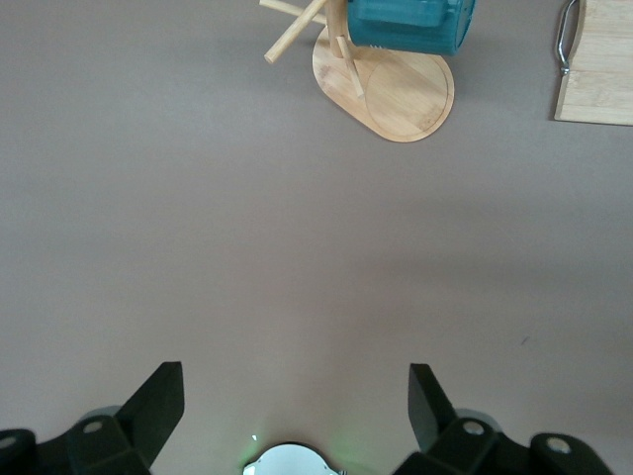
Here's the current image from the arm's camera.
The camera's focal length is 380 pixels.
What's the horizontal offset of the cup from the tool tip in this view? I need it in centimeters. Just the number. Use signs: + is right.
=> 8.6
Along the approach direction, how far is the cup past the fingertips? I need it in centimeters. Just the number.
=> 17.0
